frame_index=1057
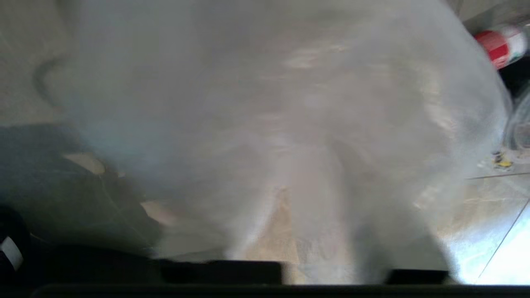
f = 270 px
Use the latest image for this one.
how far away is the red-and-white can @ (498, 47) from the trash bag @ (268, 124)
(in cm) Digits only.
34.8
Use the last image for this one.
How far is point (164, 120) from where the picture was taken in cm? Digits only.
34.2
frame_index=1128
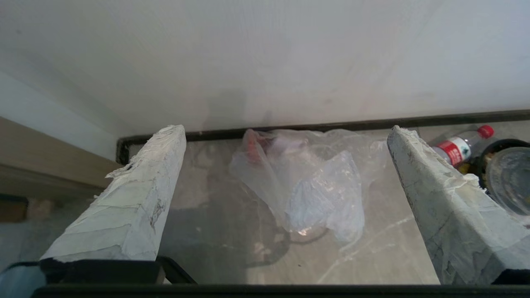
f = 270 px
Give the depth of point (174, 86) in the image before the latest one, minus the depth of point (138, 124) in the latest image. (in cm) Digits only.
-33.7
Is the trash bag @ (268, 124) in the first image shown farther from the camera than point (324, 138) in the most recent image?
no
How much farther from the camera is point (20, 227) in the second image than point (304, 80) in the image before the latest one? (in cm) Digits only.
34.4
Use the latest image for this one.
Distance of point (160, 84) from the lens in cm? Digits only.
48.8
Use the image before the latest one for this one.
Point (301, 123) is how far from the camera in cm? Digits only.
38.1
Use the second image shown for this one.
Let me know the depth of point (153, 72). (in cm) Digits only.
45.0
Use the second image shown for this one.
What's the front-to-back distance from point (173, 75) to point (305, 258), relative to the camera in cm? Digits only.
15.5
